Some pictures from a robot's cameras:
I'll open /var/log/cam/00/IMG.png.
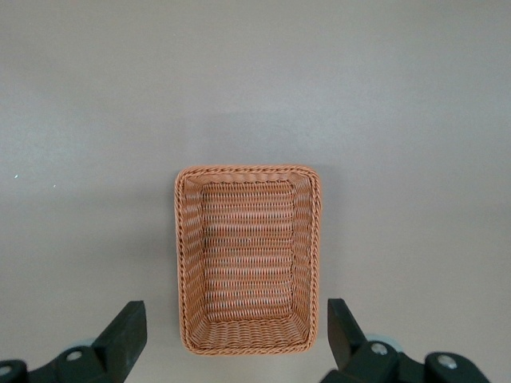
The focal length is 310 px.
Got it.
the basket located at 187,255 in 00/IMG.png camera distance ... 53.4cm
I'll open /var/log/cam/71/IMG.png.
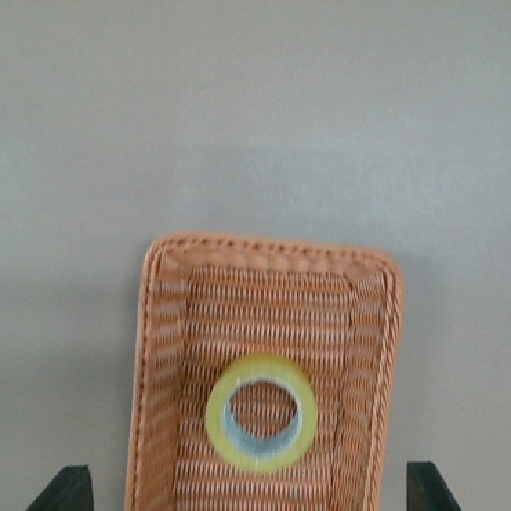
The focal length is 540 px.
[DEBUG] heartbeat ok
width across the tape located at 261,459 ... 10.9cm
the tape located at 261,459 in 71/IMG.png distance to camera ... 53.0cm
